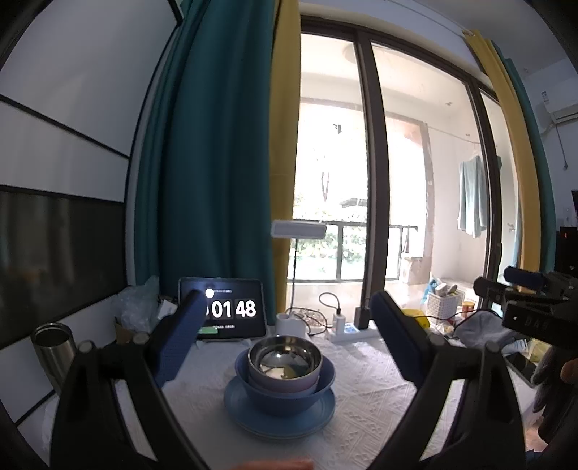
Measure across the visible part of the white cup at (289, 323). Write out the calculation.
Physical size ≈ 9.0 cm
Edges: (275, 322), (306, 326)
Size in pixels = √((306 − 275)² + (326 − 322)²) = 31 px
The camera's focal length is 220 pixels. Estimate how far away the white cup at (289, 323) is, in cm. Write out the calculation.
Distance = focal length × physical size / size in pixels = 220 × 9.0 / 31 = 63.9 cm
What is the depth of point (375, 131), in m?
0.762
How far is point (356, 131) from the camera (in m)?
0.838
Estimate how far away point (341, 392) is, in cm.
36.2
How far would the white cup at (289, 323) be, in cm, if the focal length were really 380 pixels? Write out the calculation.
Distance = focal length × physical size / size in pixels = 380 × 9.0 / 31 = 110.3 cm
